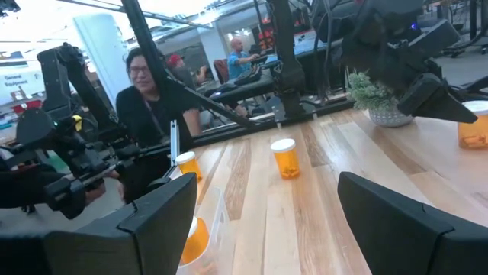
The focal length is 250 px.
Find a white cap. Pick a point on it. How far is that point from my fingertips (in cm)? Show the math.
Where the fingertips would meet: at (269, 181), depth: about 10.9 cm
White cap: at (284, 145), depth: about 45.1 cm
Forward = object depth - fingertip depth = 45.1 - 10.9 = 34.2 cm
Right of the fingertips: about 6.0 cm
Down from the fingertips: about -0.8 cm
Straight-line distance = sqrt(forward^2 + right^2 + down^2) = sqrt(34.2^2 + 6.0^2 + (-0.8)^2) = 34.7 cm
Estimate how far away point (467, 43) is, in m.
3.618
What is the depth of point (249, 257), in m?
0.321
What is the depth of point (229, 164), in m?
0.611
